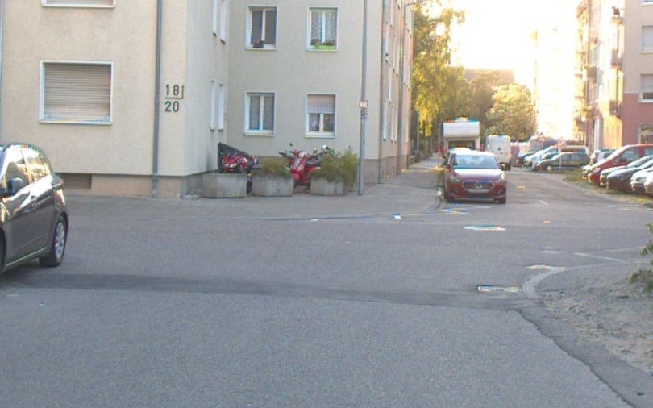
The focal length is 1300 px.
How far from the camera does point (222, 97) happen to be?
141 feet

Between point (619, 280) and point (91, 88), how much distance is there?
19.9m

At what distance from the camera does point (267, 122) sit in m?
49.3

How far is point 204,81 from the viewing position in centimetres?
3619

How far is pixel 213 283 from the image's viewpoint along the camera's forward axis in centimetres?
1458

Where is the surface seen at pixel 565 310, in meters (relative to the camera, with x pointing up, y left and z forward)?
(-1.07, -2.52, 13.73)

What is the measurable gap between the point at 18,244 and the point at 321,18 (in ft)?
111

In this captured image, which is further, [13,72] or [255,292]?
[13,72]

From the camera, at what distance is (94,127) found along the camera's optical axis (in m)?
32.3

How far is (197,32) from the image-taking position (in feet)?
112

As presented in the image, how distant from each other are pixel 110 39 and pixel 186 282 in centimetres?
1871

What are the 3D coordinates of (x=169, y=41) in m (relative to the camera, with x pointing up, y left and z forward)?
(3.84, 3.90, 32.20)

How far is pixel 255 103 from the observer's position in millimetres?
49266

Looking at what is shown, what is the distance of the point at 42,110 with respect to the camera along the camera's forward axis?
3234 centimetres

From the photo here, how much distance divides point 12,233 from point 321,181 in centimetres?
2418

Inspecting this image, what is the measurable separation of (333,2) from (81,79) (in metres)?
17.7

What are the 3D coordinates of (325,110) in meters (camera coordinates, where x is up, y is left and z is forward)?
(3.38, 0.05, 48.99)

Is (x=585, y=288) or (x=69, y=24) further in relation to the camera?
(x=69, y=24)

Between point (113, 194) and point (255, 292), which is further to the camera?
point (113, 194)

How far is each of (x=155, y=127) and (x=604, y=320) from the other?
21093mm

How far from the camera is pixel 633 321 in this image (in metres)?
12.2
